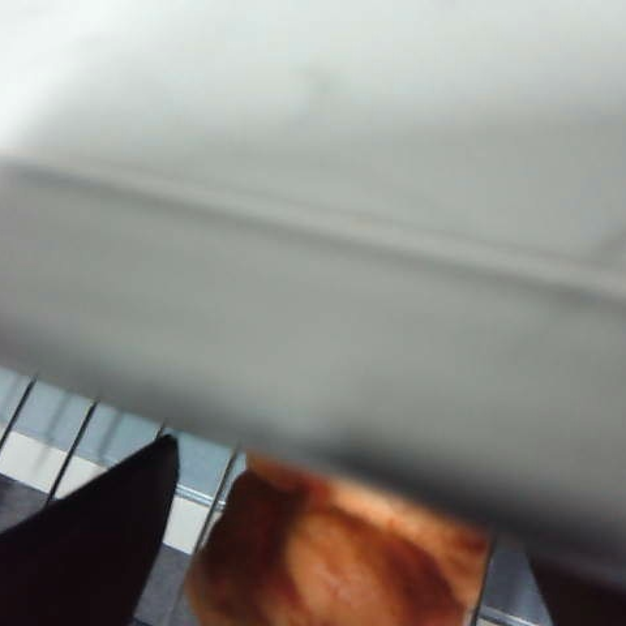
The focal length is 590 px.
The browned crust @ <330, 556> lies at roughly 10 centimetres from the camera.
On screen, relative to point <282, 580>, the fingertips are higher.
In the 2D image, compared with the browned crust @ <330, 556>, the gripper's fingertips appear higher.
